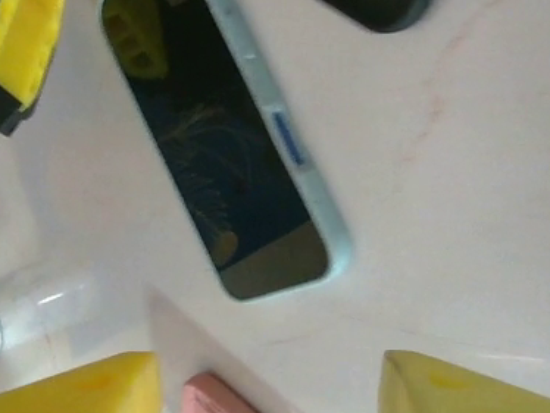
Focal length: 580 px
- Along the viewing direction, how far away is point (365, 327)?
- About 220 millimetres.
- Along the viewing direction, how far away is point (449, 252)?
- About 185 millimetres.
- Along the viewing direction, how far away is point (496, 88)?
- About 158 millimetres.
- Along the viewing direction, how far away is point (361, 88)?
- About 187 millimetres.
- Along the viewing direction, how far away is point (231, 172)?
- About 228 millimetres.
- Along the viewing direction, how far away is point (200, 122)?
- About 230 millimetres.
